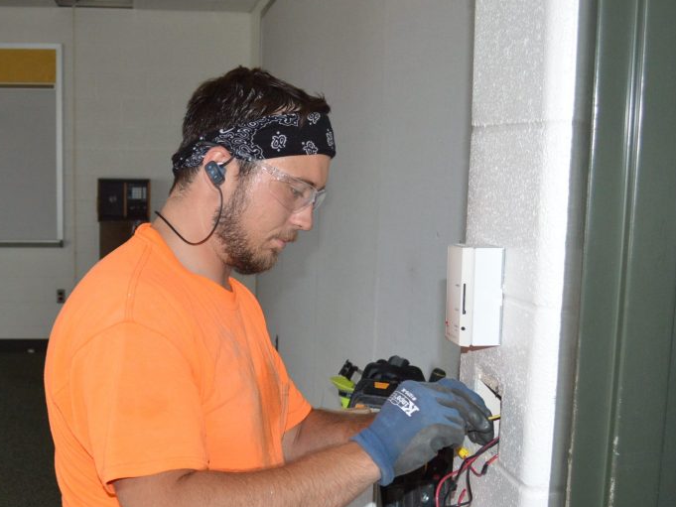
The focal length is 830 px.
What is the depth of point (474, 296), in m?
1.06
